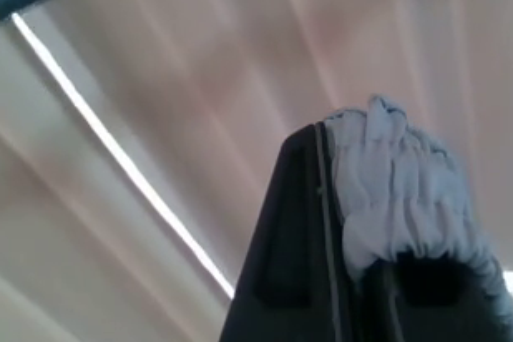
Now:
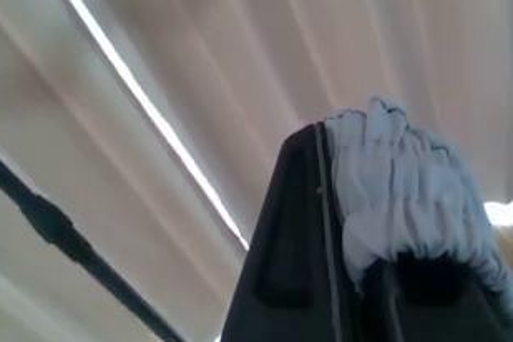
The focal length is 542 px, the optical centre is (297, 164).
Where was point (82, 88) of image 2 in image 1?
[79, 185]
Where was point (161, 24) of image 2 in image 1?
[174, 112]
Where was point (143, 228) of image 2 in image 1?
[149, 320]
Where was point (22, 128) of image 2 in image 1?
[9, 230]
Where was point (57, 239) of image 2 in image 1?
out of view
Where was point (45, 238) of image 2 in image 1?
out of view
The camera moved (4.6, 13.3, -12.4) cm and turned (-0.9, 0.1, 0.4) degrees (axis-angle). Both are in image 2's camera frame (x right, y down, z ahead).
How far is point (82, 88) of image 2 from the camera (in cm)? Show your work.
Same point in image 1: (79, 185)
Lens distortion: small
Corrected for the turn = (79, 185) rotated by (0.9, -0.1, -0.4) degrees = (78, 178)
Parallax in y = 178 - 88 = 90 px
Pixels from centre = 178 - 164 = 14 px
Depth = (focal length · move down - pixels from centre · move ahead) / parallax = (542 · 13.3 - 14 · (-12.4)) / 90 = (7208.6 - (-173.6)) / 90 = 7382.2 / 90 = 82.0 cm
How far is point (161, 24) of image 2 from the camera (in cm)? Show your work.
Same point in image 1: (174, 112)
Lens distortion: small
Corrected for the turn = (174, 112) rotated by (0.9, -0.1, -0.4) degrees = (172, 104)
Parallax in y = 104 - 24 = 80 px
Pixels from centre = 104 - 164 = -60 px
Depth = (focal length · move down - pixels from centre · move ahead) / parallax = (542 · 13.3 - (-60) · (-12.4)) / 80 = (7208.6 - 744) / 80 = 6464.6 / 80 = 80.8 cm
